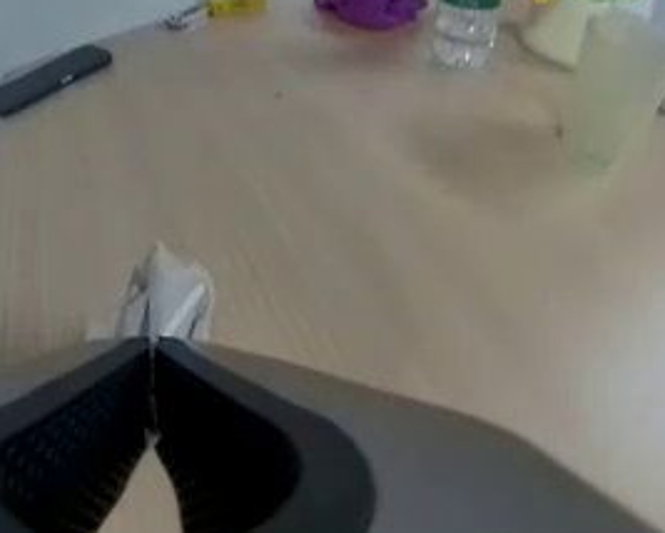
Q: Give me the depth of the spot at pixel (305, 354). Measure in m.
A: The depth is 0.204 m.
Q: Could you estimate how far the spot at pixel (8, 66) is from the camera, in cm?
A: Somewhere near 36.4 cm.
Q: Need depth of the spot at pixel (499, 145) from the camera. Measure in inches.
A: 12.4 in, roughly.
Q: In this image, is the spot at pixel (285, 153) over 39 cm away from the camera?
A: no
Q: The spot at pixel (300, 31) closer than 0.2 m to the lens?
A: no
